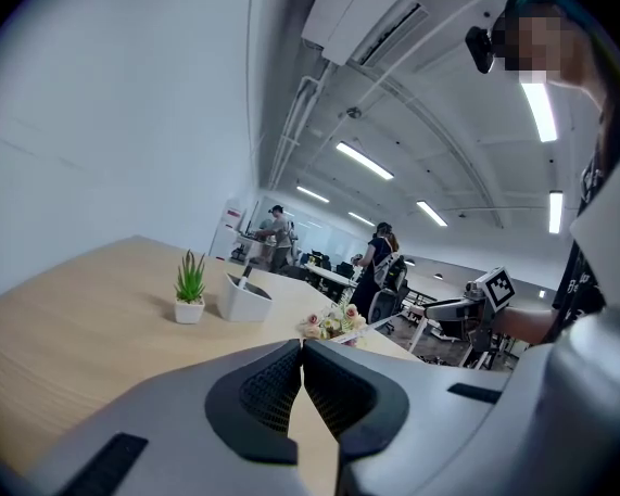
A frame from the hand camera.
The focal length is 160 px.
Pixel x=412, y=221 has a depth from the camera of 524.6 cm.
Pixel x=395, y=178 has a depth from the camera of 412.6 cm.
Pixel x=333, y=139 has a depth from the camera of 363.8 cm.
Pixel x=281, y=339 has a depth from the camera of 33.3 cm.
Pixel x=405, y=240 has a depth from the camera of 521.4 cm.
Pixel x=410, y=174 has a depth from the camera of 366.1 cm.
